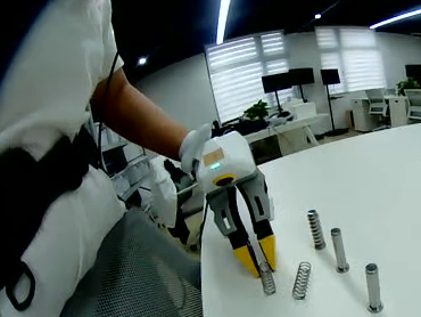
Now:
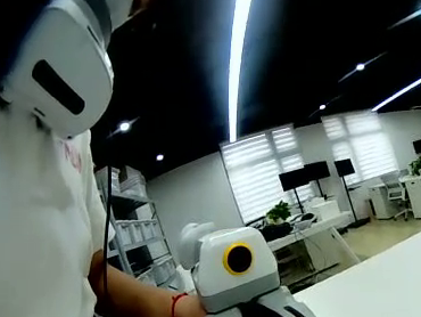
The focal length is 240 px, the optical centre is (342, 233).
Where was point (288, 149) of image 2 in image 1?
[275, 54]
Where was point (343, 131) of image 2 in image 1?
[335, 43]
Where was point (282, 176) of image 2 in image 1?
[265, 78]
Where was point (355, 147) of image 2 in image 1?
[345, 59]
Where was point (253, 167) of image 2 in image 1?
[236, 68]
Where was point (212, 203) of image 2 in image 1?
[190, 101]
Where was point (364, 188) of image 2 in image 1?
[347, 99]
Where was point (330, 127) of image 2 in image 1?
[322, 36]
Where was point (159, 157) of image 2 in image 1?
[142, 61]
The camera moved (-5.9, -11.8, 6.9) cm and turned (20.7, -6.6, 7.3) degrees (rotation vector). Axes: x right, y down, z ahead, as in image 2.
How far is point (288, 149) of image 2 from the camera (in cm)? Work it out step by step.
Same point in image 1: (275, 54)
Lens distortion: too large to triangulate
Depth by eye ≈ 470.8 cm
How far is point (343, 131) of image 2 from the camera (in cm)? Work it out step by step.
Same point in image 1: (335, 43)
Lens distortion: too large to triangulate
Depth by eye ≈ 511.5 cm
